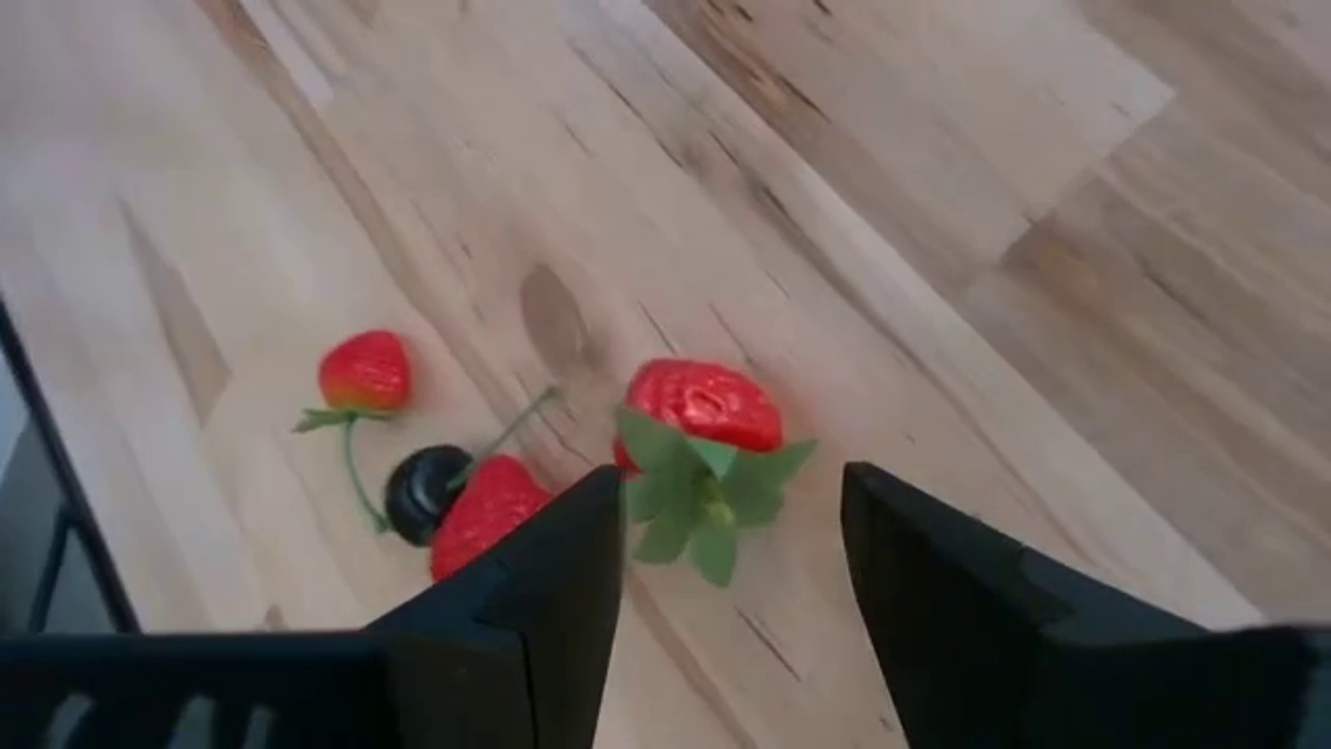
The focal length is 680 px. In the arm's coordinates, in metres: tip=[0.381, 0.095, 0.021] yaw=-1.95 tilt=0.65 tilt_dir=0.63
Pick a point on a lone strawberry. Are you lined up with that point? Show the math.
Lone strawberry: pixel (697, 406)
Where the gripper would land if lowered straight down: (780, 478)
Gap right in the picture ≈ -0.008 m
Gap up in the picture ≈ 0.013 m
Picture right, in the arm's axes = (cos(yaw), sin(yaw)) = (cos(-1.95), sin(-1.95)) = (-0.370, -0.929)
Picture up, in the arm's axes = (-sin(yaw), cos(yaw)) = (0.929, -0.370)
Move = gap right × picture right + gap up × picture up = -0.008 × (-0.370, -0.929) + 0.013 × (0.929, -0.370) = (0.015, 0.003) m
Target = tip + move = (0.381, 0.095) + (0.015, 0.003) = (0.396, 0.098) m
Distance to move = √(0.015² + 0.003²) = 0.015 m
Lined up (within 0.02 m)? 0.015 < 0.02, so yes
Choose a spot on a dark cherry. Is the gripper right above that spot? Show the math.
Dark cherry: pixel (427, 489)
Where the gripper would land if lowered straight down: (780, 478)
Gap right in the picture ≈ -0.086 m
Gap up in the picture ≈ -0.011 m
Picture right, in the arm's axes = (cos(yaw), sin(yaw)) = (cos(-1.95), sin(-1.95)) = (-0.370, -0.929)
Picture up, in the arm's axes = (-sin(yaw), cos(yaw)) = (0.929, -0.370)
Move = gap right × picture right + gap up × picture up = -0.086 × (-0.370, -0.929) + (-0.011) × (0.929, -0.370) = (0.022, 0.084) m
Target = tip + move = (0.381, 0.095) + (0.022, 0.084) = (0.403, 0.179) m
Distance to move = √(0.022² + 0.084²) = 0.087 m
Lined up (within 0.02 m)? 0.087 ≥ 0.02, so no
